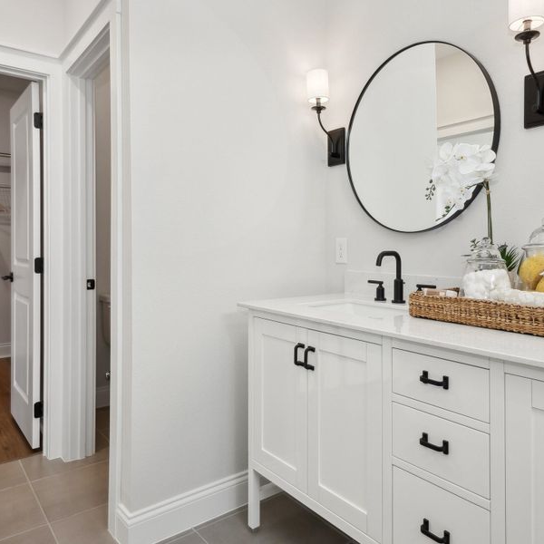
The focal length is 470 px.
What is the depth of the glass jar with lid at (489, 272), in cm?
141.1
